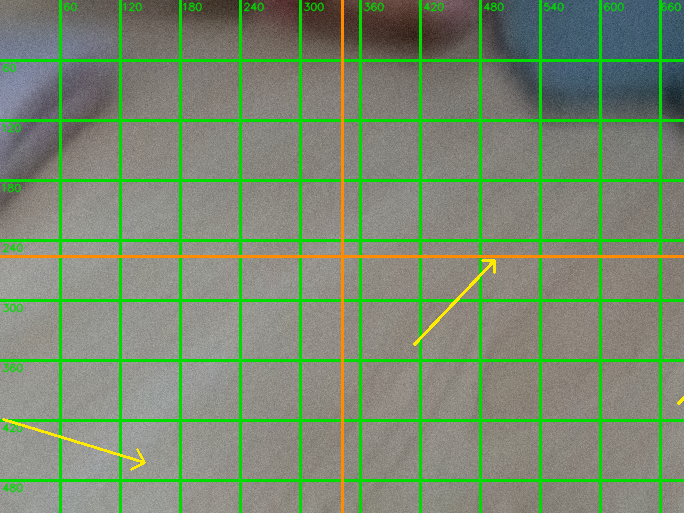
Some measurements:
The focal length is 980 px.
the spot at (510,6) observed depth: 31.2 cm
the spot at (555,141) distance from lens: 26.0 cm
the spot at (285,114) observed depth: 26.6 cm
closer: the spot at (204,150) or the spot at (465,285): the spot at (465,285)
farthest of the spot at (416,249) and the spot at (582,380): the spot at (416,249)
